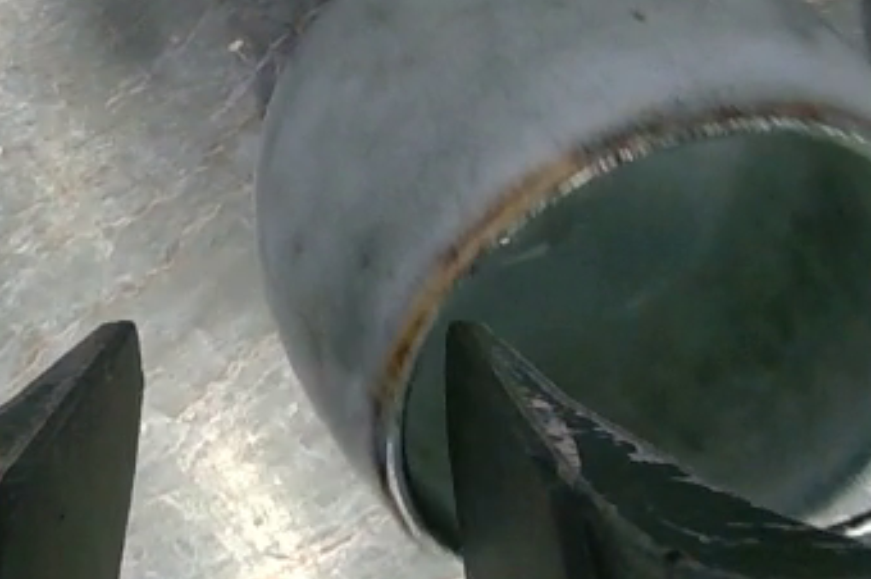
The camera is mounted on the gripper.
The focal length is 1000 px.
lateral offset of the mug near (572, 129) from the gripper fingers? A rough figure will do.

3 cm right

